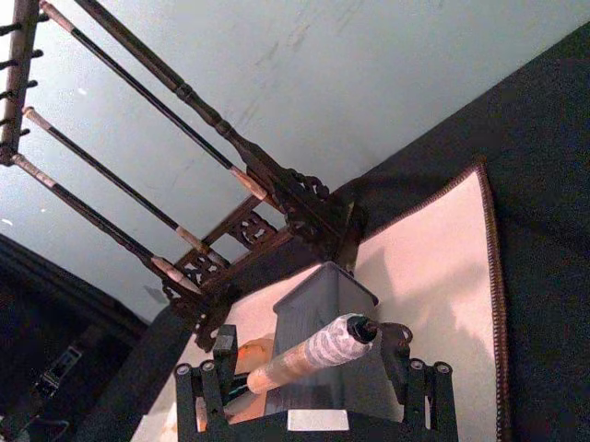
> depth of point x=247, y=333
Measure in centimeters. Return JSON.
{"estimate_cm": 41.7}
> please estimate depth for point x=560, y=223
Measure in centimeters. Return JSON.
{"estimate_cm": 18.3}
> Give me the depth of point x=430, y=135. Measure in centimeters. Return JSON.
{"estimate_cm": 38.1}
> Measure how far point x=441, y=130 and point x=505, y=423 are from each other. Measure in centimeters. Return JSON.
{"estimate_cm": 29.6}
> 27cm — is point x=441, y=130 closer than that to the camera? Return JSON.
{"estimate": false}
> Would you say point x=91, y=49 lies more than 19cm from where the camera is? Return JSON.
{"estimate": true}
